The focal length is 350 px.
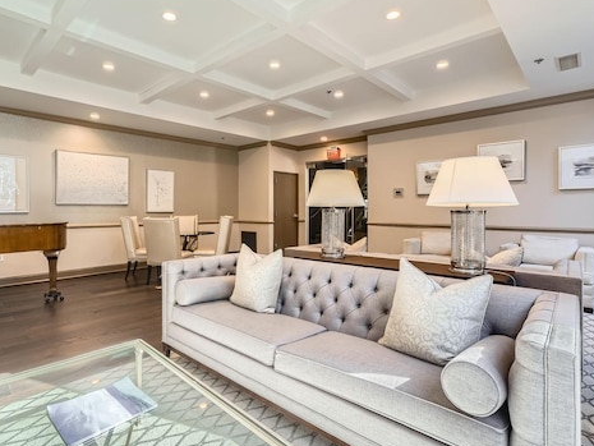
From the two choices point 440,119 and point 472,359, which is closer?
point 472,359

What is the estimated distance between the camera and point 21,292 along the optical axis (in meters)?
4.39

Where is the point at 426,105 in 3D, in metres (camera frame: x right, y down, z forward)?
(1.89, -1.76, 5.33)

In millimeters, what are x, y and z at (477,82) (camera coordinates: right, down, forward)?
(2413, -1917, 4905)

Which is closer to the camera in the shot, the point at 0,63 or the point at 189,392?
the point at 189,392

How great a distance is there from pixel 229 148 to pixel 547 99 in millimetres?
5732

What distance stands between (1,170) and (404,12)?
552cm

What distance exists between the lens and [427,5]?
313 centimetres

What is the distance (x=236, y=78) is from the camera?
467 centimetres

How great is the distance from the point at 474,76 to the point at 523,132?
1.11 m

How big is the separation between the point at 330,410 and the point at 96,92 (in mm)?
5085

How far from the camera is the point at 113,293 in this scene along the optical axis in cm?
444

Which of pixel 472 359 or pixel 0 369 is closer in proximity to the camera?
pixel 472 359

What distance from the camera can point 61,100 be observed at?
4.36 meters

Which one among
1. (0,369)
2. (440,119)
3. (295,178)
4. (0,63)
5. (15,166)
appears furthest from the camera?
(295,178)

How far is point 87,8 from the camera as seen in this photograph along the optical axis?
288 centimetres

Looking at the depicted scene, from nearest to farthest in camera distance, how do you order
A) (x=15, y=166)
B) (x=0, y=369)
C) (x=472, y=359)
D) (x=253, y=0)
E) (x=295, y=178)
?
(x=472, y=359), (x=0, y=369), (x=253, y=0), (x=15, y=166), (x=295, y=178)

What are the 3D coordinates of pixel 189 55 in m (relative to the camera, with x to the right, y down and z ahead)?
(-1.28, -1.99, 3.94)

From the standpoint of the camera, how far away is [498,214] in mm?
5408

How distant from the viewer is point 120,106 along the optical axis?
4928 mm

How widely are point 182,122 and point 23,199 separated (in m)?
2.70

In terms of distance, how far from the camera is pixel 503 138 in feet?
17.4

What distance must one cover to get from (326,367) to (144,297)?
3.46 m
